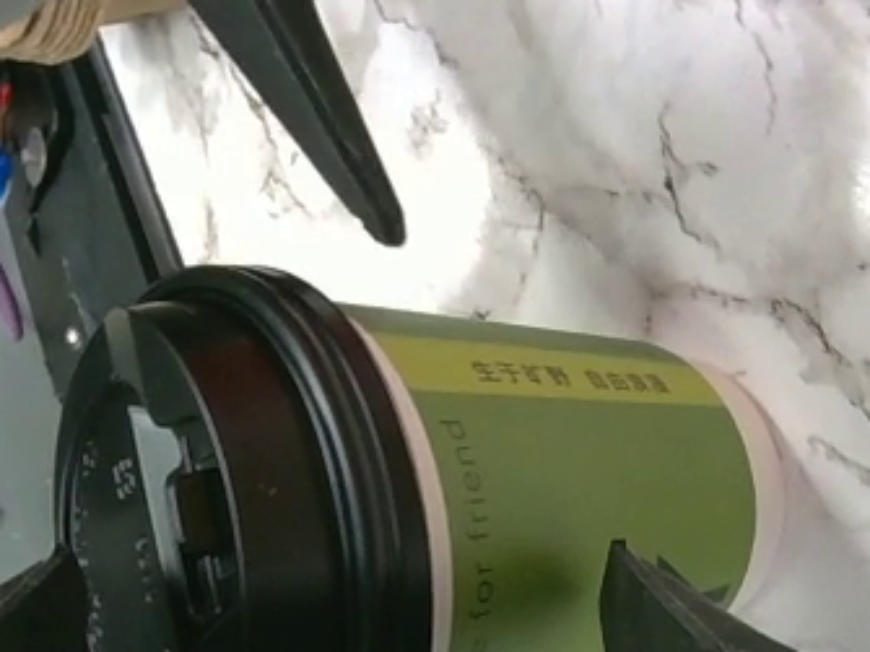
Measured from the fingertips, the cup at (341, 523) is 1 inch away.
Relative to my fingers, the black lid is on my left.
